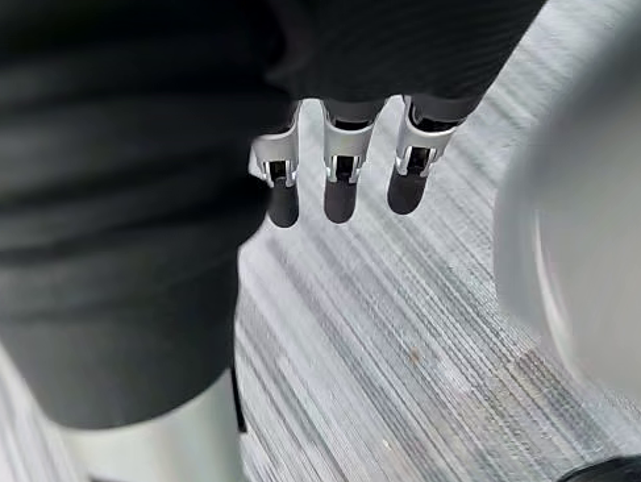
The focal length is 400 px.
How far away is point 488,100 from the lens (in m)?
0.563

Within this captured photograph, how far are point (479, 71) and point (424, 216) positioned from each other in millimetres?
512

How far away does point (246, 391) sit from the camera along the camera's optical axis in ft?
2.131

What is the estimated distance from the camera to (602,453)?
464mm

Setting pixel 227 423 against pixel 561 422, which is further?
pixel 561 422

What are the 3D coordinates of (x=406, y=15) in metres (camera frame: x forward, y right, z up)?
(0.054, 0.011, 0.030)

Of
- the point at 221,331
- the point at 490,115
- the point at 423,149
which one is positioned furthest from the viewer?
the point at 490,115

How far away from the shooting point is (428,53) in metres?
0.062

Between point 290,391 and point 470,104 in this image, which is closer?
point 470,104

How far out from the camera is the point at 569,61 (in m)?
0.528

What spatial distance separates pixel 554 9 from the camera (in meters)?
0.546

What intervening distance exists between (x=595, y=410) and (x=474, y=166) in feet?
1.091

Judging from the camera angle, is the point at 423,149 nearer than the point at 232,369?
No

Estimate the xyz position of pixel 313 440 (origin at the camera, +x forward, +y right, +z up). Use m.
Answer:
(0.595, -0.010, -0.302)

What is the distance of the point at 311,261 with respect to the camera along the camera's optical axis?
2.076ft

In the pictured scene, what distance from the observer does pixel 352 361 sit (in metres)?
0.587

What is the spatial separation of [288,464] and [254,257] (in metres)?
0.329

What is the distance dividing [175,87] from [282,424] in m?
0.653

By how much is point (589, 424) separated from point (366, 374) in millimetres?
271

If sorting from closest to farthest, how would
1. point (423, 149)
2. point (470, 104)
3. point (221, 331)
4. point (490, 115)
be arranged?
point (221, 331) < point (470, 104) < point (423, 149) < point (490, 115)

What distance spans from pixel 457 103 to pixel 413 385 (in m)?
0.514

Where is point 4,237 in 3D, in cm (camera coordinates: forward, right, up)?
(4.2, -3.4, 0.0)

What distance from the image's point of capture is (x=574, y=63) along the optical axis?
0.526 m
